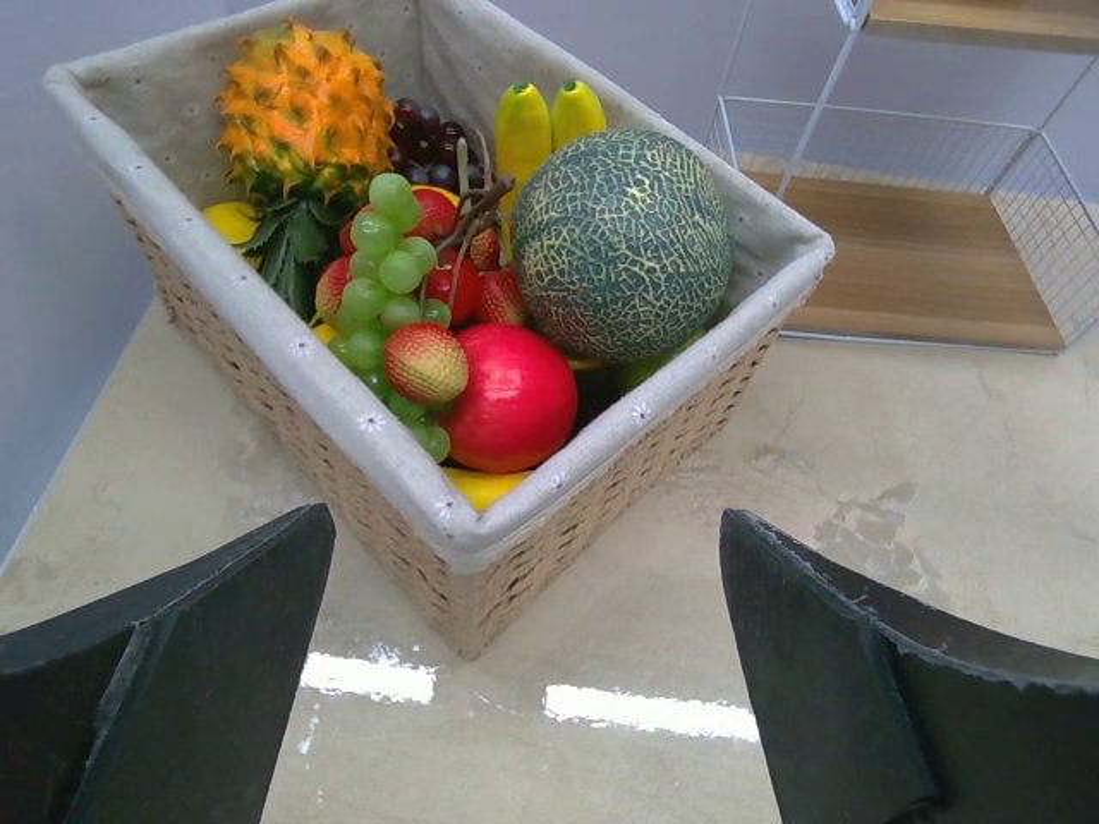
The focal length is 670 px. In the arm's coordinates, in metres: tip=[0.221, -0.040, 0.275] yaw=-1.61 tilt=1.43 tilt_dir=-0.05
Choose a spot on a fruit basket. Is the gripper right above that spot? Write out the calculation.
Fruit basket: pixel (139, 107)
Spot straight below the gripper: (502, 727)
Gap right in the picture ≈ -0.220 m
Gap up in the picture ≈ 0.294 m
Picture right, in the arm's axes = (cos(yaw), sin(yaw)) = (cos(-1.61), sin(-1.61)) = (-0.039, -0.999)
Picture up, in the arm's axes = (-sin(yaw), cos(yaw)) = (0.999, -0.039)
Move = gap right × picture right + gap up × picture up = -0.220 × (-0.039, -0.999) + 0.294 × (0.999, -0.039) = (0.302, 0.208) m
Goal = tip + move = (0.221, -0.040) + (0.302, 0.208) = (0.523, 0.168) m
Length of the move = √(0.302² + 0.208²) = 0.367 m
Lined up (within 0.02 m)? 0.367 ≥ 0.02, so no
